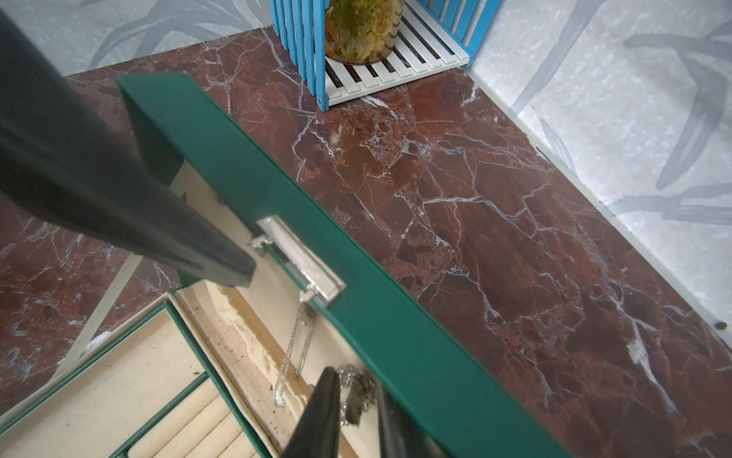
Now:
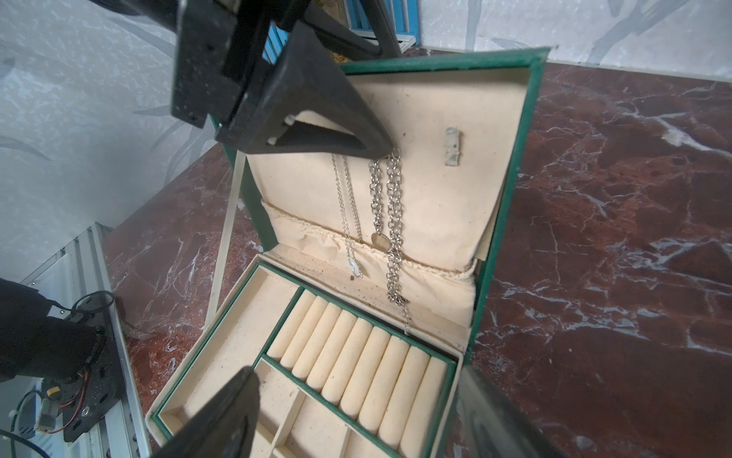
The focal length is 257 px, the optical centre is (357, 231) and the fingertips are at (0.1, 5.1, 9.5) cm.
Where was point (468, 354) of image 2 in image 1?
out of view
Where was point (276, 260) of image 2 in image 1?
[189, 313]
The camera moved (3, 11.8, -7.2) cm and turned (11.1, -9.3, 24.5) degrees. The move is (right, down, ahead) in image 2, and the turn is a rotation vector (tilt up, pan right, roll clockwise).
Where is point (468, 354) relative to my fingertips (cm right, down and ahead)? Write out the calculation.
Match in image 1: out of view, so can't triangulate
Depth ≈ 18.6 cm
Right of the camera ≈ 8.0 cm
Down from the camera ≈ 8.3 cm
Offset = (right, down, depth) − fingertips = (8.0, 8.3, 18.6) − (0.1, 5.1, 9.5) = (7.9, 3.2, 9.1) cm
Would the fingertips close on that exact spot? no
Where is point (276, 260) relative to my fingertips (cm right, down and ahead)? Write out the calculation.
Match in image 1: (189, 313)
Lens distortion: small
With the camera's turn undone = (189, 313) rotated by (-11.1, 9.3, -24.5) degrees = (287, 420)
Parallax in y = 420 − 260 = 160 px
Pixels from centre = 420 − 231 = 189 px
Depth = (focal length × move down − pixels from centre × move ahead) ÷ parallax = (257 × 11.8 − 189 × (-7.2)) ÷ 160 = (3032.6 − (-1360.8)) ÷ 160 = 4393.4 ÷ 160 = 27.5 cm
Right of the camera ≈ -8.6 cm
Down from the camera ≈ 2.9 cm
Offset = (right, down, depth) − fingertips = (-8.6, 2.9, 27.5) − (0.1, 5.1, 9.5) = (-8.7, -2.2, 18.0) cm
Would the fingertips close on that exact spot? no
